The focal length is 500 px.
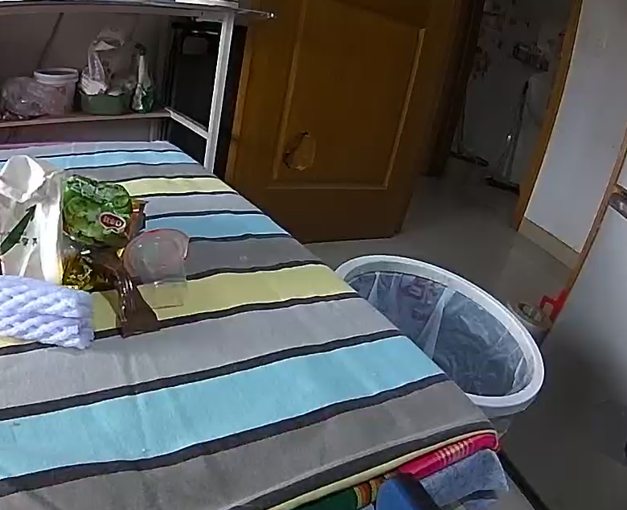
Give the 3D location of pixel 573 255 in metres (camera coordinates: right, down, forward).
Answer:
(1.430, -0.056, 2.431)

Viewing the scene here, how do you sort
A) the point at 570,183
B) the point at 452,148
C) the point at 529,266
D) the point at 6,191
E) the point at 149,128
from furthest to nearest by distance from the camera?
the point at 452,148 → the point at 570,183 → the point at 529,266 → the point at 149,128 → the point at 6,191

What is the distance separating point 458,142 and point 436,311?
117.80 inches

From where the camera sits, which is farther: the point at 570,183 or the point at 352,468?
the point at 570,183

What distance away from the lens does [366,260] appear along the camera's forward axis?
21.91 inches

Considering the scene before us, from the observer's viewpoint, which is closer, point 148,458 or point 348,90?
point 148,458

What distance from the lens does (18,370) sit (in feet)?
0.737

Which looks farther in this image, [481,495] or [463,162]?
[463,162]

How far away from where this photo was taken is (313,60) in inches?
53.97

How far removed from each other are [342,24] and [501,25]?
8.049 ft

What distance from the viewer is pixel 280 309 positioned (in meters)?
0.345

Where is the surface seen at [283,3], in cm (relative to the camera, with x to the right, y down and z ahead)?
(-4.1, -68.4, 122.6)

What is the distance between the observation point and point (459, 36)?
2.846 m

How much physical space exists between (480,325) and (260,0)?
101.9 cm

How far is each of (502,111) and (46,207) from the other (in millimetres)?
3806

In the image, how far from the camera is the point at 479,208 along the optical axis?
2826mm

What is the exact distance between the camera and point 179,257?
33.3cm

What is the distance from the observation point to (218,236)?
428 mm

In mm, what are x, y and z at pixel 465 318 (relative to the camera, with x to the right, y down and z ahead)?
(187, 70, 582)

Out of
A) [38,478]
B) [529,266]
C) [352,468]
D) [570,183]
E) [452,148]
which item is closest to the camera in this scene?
[38,478]

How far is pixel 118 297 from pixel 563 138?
8.814 feet

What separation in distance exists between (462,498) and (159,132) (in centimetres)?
141.9

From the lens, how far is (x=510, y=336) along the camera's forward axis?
52.8 cm
